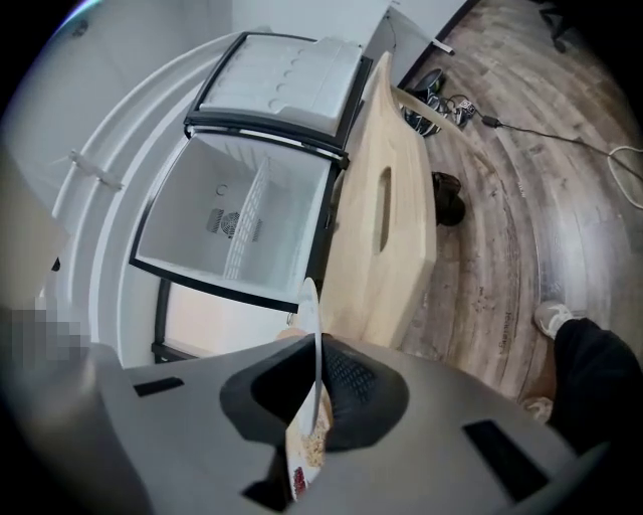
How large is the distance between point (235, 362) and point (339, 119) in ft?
1.52

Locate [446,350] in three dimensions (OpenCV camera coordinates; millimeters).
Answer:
(645, 463, 592)

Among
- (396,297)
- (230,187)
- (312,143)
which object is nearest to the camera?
(396,297)

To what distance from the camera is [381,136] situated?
20.6cm

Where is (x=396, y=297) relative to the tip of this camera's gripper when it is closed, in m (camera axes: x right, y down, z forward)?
(0.071, -0.022, 0.015)

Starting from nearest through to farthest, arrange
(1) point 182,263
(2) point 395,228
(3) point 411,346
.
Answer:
1. (2) point 395,228
2. (1) point 182,263
3. (3) point 411,346

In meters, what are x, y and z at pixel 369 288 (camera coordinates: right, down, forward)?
(0.053, 0.030, 0.165)

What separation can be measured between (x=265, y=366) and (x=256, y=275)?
1.549 feet

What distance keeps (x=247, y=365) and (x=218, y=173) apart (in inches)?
25.56

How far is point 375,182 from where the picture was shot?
0.20m

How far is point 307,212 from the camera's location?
54.5 centimetres

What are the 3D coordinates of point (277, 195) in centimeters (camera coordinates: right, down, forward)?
(-16.6, -24.5, 53.2)

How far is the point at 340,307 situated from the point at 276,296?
0.15m

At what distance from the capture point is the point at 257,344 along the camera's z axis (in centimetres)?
98.5

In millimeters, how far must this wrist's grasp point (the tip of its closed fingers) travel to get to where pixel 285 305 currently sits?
215

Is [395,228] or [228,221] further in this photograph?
[228,221]

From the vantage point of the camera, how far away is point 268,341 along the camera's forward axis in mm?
1006

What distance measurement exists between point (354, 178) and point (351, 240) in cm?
15.7

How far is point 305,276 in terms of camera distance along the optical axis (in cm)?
32.4

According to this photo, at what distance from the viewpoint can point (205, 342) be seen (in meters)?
0.89

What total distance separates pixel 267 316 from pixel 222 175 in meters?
0.91

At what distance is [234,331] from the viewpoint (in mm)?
956

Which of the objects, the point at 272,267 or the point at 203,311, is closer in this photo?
the point at 272,267

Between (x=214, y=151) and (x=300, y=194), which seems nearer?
(x=214, y=151)

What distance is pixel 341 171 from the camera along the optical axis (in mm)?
394

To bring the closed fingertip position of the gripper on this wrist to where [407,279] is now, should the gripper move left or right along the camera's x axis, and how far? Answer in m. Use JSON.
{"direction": "right", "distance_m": 0.077}

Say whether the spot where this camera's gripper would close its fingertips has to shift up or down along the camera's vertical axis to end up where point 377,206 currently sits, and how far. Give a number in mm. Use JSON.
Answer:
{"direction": "up", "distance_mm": 125}
